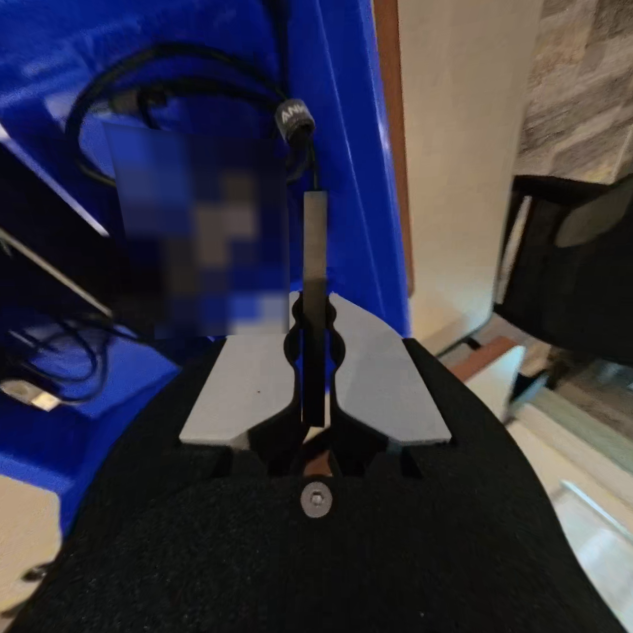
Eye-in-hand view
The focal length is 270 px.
What is the true 3D distance from the point at (221,405) to the point at (63,446)? Answer in a sentence.
=> My estimate is 23.1 centimeters.
What distance is there between the point at (556,233) and the point at (481,149)? Tell me briefly.
=> About 27.6 centimeters, straight-line.
Which is the more faraway one, the point at (470,224) or the point at (63,446)? Answer in a sentence.
=> The point at (470,224) is farther.
Determine the distance from the point at (201,18) to the point at (49,377). Tell me briefly.
=> Roughly 25.8 centimeters.
Where along the depth axis is the point at (221,405), counting from the camera? Answer in a sentence.
=> That's 7.0 centimeters.
